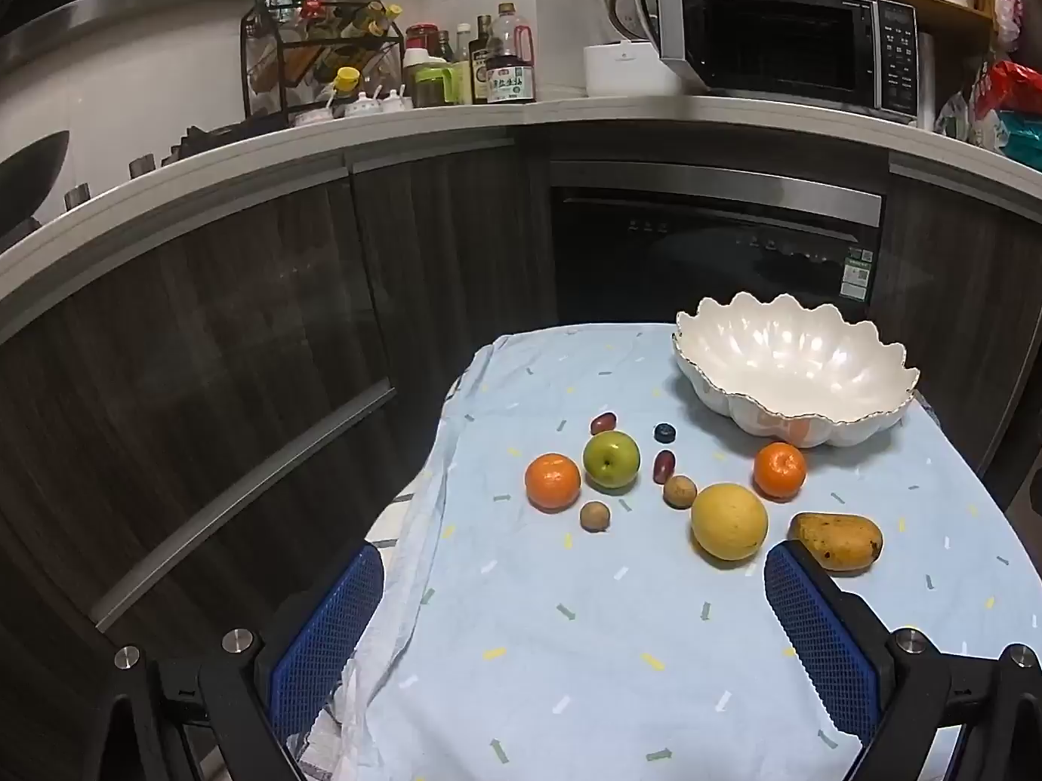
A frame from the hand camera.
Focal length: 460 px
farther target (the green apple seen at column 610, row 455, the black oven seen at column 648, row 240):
black oven
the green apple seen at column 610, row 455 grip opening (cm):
4.6
